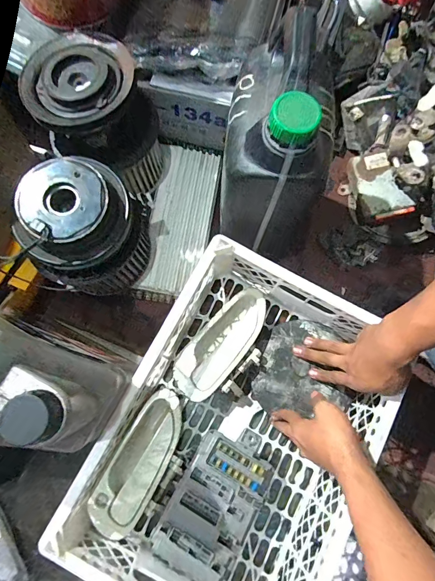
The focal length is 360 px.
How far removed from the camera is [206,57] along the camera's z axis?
48.1cm

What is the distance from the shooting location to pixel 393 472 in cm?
55.8

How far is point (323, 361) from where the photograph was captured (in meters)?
0.537

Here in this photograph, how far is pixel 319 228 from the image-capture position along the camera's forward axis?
0.620m

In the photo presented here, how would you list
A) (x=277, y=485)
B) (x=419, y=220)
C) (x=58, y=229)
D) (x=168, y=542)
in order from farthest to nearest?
1. (x=419, y=220)
2. (x=277, y=485)
3. (x=168, y=542)
4. (x=58, y=229)

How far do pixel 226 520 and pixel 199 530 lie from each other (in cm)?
3.7

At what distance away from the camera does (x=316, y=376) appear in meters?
0.554

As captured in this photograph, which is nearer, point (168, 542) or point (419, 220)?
point (168, 542)

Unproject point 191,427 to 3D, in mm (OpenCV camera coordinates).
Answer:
(-40, 213, 552)

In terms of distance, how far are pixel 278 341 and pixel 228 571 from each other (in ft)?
1.019

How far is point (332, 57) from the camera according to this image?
2.124 ft

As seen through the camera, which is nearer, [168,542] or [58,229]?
[58,229]

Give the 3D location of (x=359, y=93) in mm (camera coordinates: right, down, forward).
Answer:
(255, -353, 637)

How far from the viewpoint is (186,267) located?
1.919 feet

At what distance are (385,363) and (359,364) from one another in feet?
0.152

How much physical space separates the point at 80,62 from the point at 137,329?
0.382 meters

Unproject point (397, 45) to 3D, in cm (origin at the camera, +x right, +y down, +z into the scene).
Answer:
(32.7, -44.4, 64.7)

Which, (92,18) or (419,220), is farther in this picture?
(419,220)

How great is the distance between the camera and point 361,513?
12.92 inches

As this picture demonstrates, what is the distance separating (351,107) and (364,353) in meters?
0.421

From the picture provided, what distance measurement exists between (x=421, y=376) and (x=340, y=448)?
0.291 metres

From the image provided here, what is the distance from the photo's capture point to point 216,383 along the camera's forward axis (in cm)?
53.7

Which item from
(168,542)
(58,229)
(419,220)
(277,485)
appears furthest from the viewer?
(419,220)
